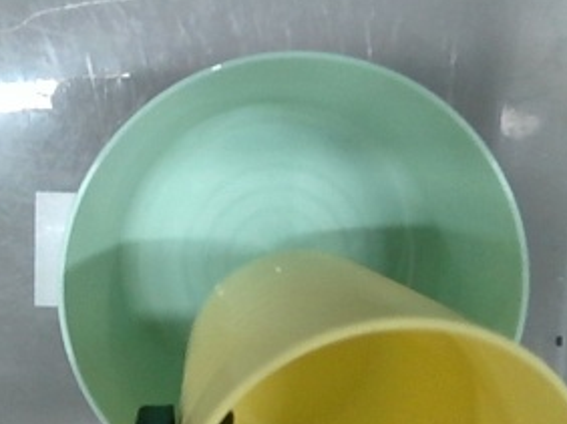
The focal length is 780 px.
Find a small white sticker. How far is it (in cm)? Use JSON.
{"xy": [53, 205], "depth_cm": 23.9}
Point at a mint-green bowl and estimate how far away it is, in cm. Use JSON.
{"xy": [272, 151], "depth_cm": 24.1}
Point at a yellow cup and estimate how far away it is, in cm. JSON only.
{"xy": [374, 402], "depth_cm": 21.9}
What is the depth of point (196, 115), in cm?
23.4
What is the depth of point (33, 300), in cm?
24.2
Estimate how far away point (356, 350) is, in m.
0.230
